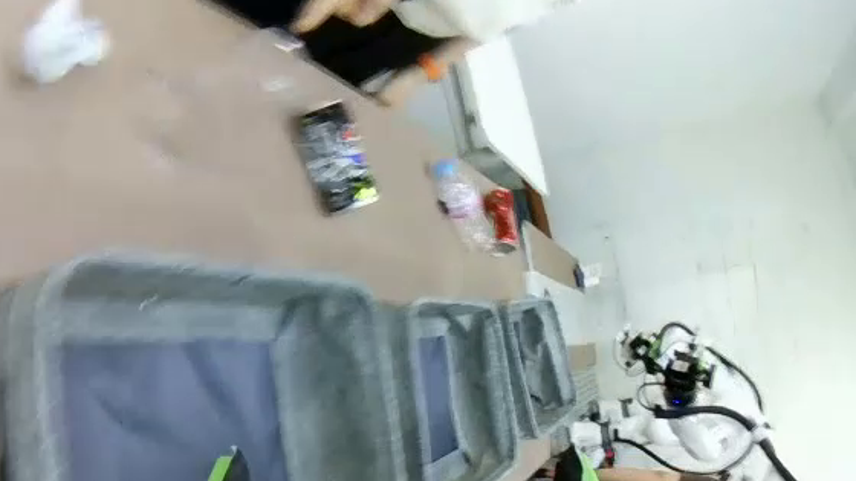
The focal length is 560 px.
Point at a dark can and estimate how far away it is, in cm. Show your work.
Pixel: (338, 158)
Opposite edges: (315, 110), (352, 208)
Apparent span = √((352 - 315)² + (208 - 110)²) = 105 px
Physical span ≈ 10.6 cm
Depth = focal length × physical span / apparent span = 560 × 10.6 / 105 = 56.5 cm
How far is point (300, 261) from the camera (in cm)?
51.8
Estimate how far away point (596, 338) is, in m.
2.968
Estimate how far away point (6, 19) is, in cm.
27.2
